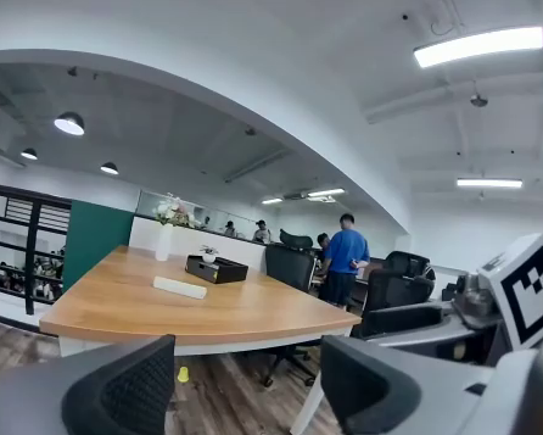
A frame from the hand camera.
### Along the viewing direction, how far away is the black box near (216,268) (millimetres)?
about 711 mm

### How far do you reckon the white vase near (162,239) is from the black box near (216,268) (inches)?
about 14.7 in

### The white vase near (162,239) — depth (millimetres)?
about 842 mm

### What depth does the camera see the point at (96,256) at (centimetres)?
about 87.3 cm

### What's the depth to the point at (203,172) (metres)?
about 5.587 m

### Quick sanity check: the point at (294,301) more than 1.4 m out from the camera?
no

